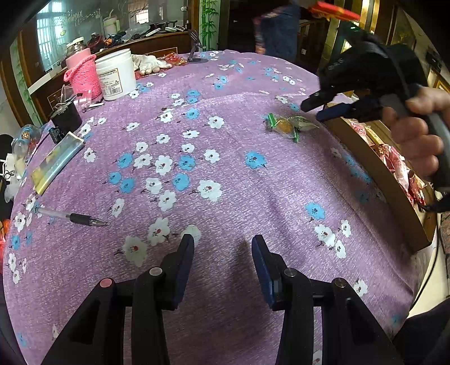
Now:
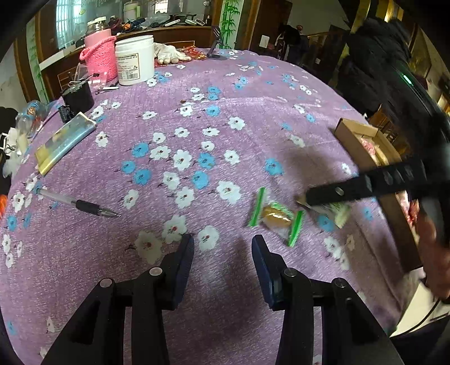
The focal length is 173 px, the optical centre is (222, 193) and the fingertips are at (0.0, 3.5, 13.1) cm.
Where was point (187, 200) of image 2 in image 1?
[169, 203]
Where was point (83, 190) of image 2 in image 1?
[76, 204]
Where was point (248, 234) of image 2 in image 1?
[231, 229]
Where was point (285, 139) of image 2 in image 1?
[267, 131]
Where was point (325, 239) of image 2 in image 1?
[316, 227]
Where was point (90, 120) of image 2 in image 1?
[79, 139]
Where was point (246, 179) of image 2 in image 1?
[227, 176]
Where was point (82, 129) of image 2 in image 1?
[71, 148]
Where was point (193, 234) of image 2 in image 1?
[176, 235]
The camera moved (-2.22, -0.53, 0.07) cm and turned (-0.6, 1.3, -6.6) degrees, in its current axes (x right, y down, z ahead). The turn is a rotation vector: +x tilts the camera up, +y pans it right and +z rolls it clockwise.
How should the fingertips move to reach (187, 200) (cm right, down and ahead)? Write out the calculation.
In image 1: (169, 203)
Lens distortion: small
Corrected for the turn = (169, 203) rotated by (0.6, -1.3, 6.6) degrees = (164, 195)
Parallax in x = 164 − 187 = -23 px
Pixels from centre = 164 − 222 = -58 px
Depth = (focal length × move right − pixels from centre × move ahead) / parallax = (173 × (-2.22) − (-58) × 0.07) / (-23) = (-384.06 − (-4.06)) / (-23) = -380 / (-23) = 16.5 cm
Right of the camera = (x − centre x) × depth / focal length = (187 − 222) × 16.5 / 173 = -3.3 cm
Down from the camera = (y − centre y) × depth / focal length = (200 − 193) × 16.5 / 173 = 0.7 cm
From the fingertips = (right, down, depth) − fingertips = (-3.3, 0.7, 16.5) − (0.0, 3.5, 13.1) = (-3.3, -2.8, 3.4) cm
Between the fingers? no
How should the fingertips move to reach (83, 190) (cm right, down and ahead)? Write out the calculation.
In image 1: (76, 204)
Lens distortion: too large to triangulate
Depth by eye ≈ 14.1 cm
Right of the camera ≈ -14.8 cm
Down from the camera ≈ -0.3 cm
From the fingertips = (right, down, depth) − fingertips = (-14.8, -0.3, 14.1) − (0.0, 3.5, 13.1) = (-14.8, -3.8, 1.0) cm
Between the fingers? no
